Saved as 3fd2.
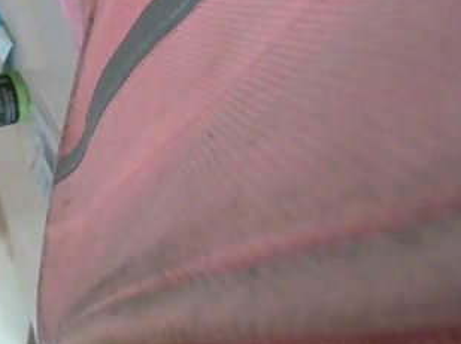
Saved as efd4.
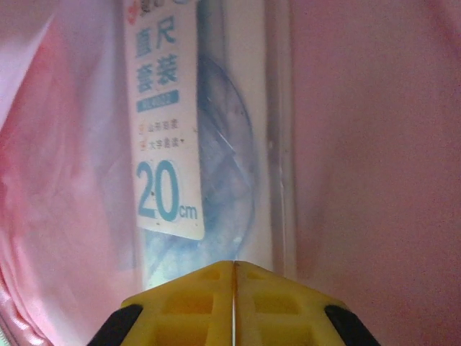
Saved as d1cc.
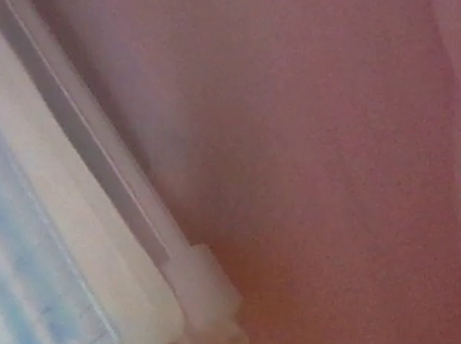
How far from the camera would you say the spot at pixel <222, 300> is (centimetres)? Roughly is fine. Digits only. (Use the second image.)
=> 7
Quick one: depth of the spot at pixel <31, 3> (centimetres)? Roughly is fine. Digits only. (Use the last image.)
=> 11
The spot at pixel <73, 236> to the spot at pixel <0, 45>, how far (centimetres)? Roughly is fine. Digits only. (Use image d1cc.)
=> 4
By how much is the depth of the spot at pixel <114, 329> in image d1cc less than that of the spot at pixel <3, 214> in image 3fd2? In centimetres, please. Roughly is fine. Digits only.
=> 59
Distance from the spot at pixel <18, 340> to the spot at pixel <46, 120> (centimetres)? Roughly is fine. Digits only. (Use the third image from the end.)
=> 41
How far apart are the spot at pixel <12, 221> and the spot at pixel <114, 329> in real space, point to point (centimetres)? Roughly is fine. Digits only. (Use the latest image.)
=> 3
